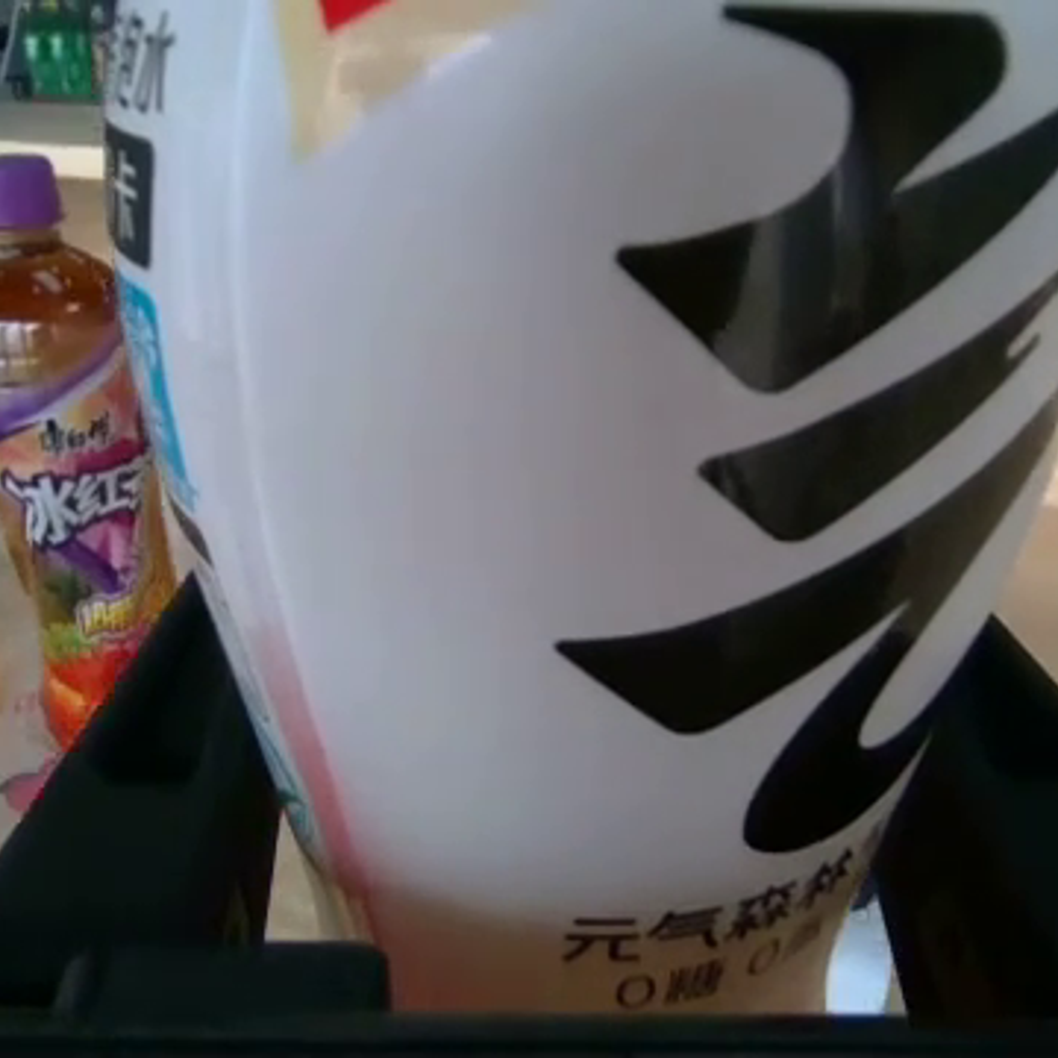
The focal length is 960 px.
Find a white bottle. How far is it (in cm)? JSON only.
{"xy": [612, 312], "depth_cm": 5.3}
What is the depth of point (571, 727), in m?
0.07
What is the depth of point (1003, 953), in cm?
7.3
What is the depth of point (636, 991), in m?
0.08
